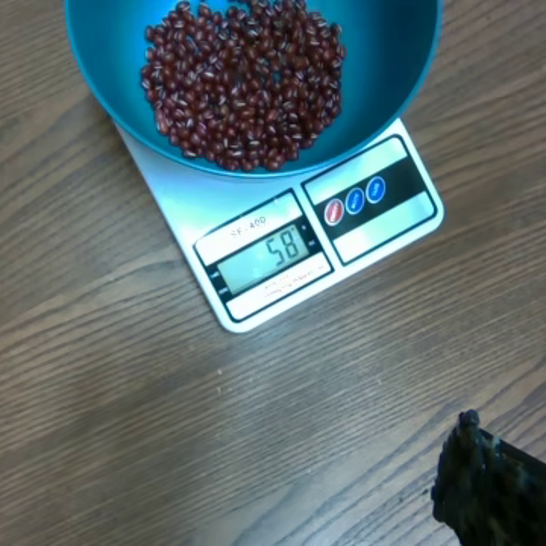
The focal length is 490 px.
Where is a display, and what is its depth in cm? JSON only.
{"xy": [270, 246], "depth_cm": 29.1}
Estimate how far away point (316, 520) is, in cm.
29.4
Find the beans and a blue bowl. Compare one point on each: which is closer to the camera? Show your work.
Beans: at (244, 82), depth ≈ 27.3 cm
Blue bowl: at (100, 62), depth ≈ 23.8 cm
Compare the depths: 23.8 < 27.3
Closer to the camera: blue bowl
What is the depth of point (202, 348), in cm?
30.3
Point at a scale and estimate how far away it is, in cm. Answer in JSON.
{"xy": [185, 205], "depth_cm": 29.0}
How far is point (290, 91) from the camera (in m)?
0.27
